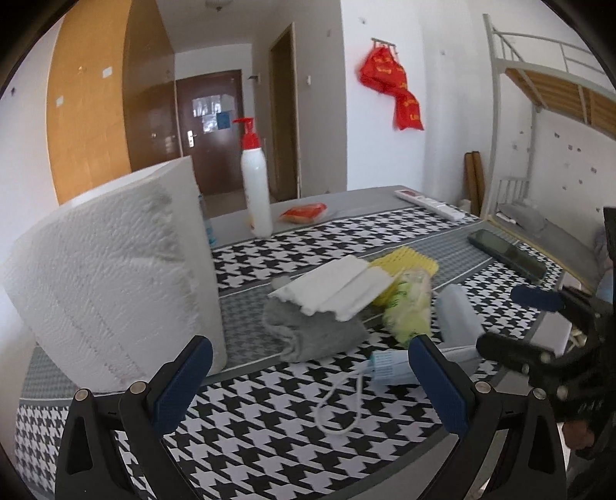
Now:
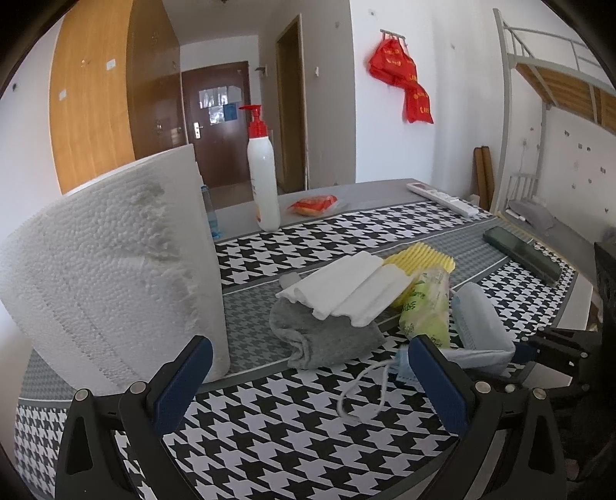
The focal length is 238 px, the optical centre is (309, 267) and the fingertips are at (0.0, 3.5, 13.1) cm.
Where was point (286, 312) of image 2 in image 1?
[278, 310]
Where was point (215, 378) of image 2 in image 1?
[213, 372]
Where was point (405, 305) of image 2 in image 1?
[388, 304]
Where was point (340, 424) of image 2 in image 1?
[329, 412]
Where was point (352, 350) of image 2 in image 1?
[338, 344]
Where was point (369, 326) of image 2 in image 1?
[353, 320]
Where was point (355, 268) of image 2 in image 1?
[341, 270]
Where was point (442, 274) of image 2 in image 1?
[423, 274]
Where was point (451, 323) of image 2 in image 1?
[433, 320]
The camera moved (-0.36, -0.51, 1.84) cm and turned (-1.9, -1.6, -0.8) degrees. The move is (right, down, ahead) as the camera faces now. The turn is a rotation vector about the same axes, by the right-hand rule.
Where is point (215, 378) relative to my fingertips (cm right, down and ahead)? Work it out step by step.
In image 1: (213, 372)
Lens distortion: large, but it has little effect on this depth
Without the rotation = (213, 372) rotated by (1.9, 1.6, 0.8) degrees = (221, 360)
Parallax in y = 360 - 378 = -18 px
Pixels from centre = 360 - 267 = 93 px
Depth = (focal length × move down - pixels from centre × move ahead) / parallax = (238 × (-0.51) - 93 × 1.84) / (-18) = (-121.38 - 171.12) / (-18) = -292.5 / (-18) = 16.2 cm
Right of the camera ≈ -7.5 cm
Down from the camera ≈ 8.7 cm
From the fingertips = (right, down, depth) - fingertips = (-7.5, 8.7, 16.2) - (0.0, 3.5, 13.1) = (-7.5, 5.2, 3.1) cm
Between the fingers? no
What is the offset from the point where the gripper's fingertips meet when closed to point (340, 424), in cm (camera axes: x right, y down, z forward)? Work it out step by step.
In image 1: (329, 412)
Lens distortion: too large to triangulate
Depth ≈ 13.0 cm
Right of the camera ≈ 2.0 cm
Down from the camera ≈ 10.3 cm
From the fingertips = (right, down, depth) - fingertips = (2.0, 10.3, 13.0) - (0.0, 3.5, 13.1) = (2.0, 6.8, -0.1) cm
Between the fingers? no
